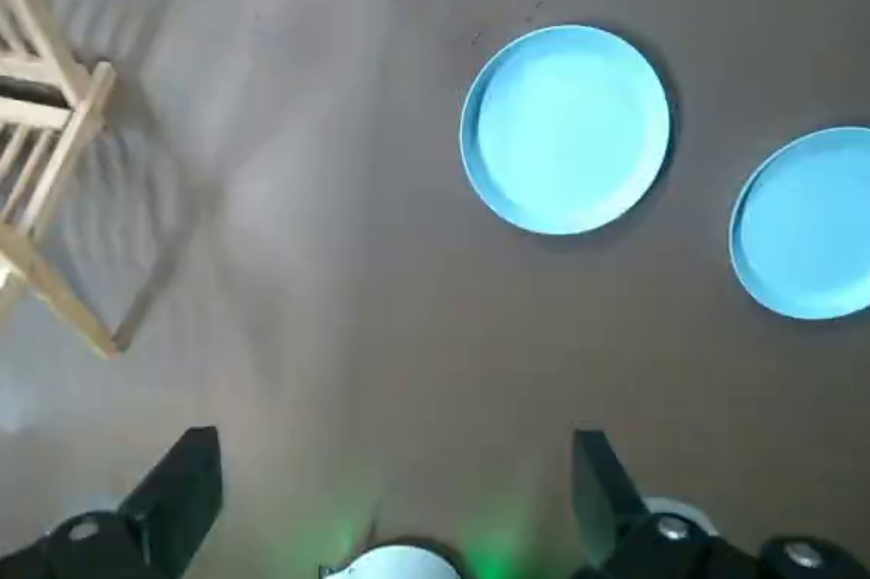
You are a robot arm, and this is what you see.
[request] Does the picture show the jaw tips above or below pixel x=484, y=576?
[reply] above
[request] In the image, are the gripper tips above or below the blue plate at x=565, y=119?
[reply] below
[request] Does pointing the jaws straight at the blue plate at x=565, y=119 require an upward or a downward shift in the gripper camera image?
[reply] up
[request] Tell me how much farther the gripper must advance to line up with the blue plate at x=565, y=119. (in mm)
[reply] 401
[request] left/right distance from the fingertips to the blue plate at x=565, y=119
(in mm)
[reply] 127 right
